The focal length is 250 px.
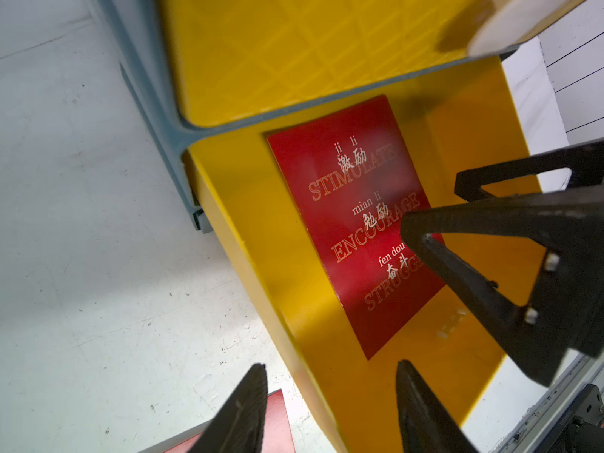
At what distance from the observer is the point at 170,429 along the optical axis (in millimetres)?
179

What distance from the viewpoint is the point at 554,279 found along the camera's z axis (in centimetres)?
7.9

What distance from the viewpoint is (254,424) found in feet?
0.264

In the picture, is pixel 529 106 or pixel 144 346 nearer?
pixel 144 346

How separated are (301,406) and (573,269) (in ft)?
0.672

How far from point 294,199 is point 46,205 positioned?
0.510ft

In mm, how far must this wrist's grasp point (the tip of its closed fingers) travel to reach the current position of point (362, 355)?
73

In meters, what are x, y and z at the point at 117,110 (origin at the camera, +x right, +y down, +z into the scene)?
(-0.129, -0.077, 0.193)

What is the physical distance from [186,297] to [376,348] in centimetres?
13.7

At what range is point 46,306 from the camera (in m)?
0.167

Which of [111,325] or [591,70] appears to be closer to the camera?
[111,325]

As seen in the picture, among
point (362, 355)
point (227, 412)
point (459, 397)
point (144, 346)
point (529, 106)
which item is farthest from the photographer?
point (529, 106)

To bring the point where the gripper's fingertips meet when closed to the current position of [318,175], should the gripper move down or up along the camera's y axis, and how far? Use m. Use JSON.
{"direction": "up", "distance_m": 0.079}

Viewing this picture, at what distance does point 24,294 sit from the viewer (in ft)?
0.541

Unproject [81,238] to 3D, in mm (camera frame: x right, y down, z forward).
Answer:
(-139, 7, 177)

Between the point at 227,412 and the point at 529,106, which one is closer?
the point at 227,412

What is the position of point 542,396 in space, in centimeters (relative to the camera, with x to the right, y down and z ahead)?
(33.5, 22.3, 32.1)

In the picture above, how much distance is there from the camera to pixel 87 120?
7.33 inches

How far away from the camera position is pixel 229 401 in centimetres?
7.5

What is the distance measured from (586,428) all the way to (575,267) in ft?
1.491

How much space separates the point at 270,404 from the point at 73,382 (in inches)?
4.93

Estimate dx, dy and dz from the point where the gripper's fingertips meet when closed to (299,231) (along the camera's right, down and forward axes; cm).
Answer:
(-1.0, -4.8, 5.3)

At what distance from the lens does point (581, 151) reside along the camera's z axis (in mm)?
127

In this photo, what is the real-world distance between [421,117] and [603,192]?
14.9cm

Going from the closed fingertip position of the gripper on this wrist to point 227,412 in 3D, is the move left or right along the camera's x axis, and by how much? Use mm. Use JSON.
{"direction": "left", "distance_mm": 30}

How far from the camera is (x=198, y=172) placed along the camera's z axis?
0.287 ft

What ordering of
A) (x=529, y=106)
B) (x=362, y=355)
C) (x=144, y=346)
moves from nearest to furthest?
(x=362, y=355)
(x=144, y=346)
(x=529, y=106)
